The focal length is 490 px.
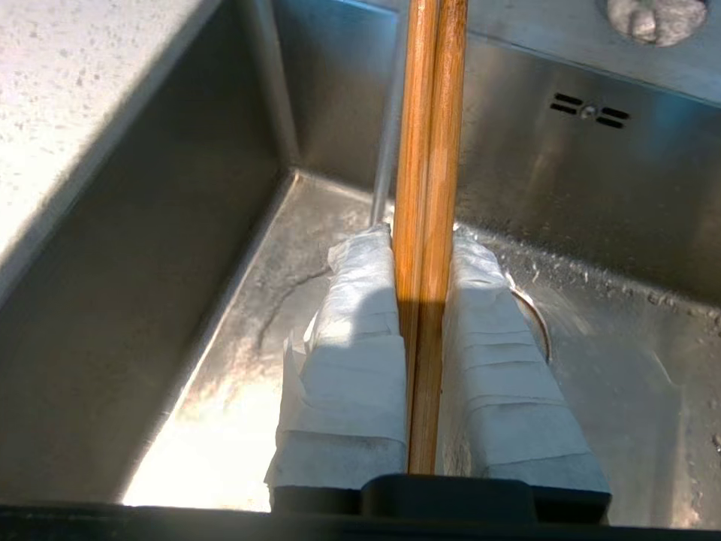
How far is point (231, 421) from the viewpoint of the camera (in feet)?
1.35

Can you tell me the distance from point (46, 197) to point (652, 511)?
482 millimetres

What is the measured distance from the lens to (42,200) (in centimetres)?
23.2

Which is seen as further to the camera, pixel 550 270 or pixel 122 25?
pixel 550 270

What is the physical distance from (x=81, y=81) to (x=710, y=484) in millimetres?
539

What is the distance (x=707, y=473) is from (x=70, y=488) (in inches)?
19.43

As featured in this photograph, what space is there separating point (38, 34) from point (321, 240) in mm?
268

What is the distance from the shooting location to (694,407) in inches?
16.40

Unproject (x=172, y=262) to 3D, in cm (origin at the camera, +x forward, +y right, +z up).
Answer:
(34.9, -13.6, 0.6)

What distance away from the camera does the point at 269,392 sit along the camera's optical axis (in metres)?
0.42

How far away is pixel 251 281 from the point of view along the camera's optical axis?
45.4 centimetres

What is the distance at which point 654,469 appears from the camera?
0.40 metres

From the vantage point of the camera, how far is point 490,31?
29.3cm

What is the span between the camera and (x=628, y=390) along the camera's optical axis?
0.42m

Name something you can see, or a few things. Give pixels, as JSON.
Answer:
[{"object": "chopsticks", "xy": [428, 225]}]

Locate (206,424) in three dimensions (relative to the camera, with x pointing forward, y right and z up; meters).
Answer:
(0.408, -0.130, -0.130)

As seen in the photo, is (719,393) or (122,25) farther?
(719,393)
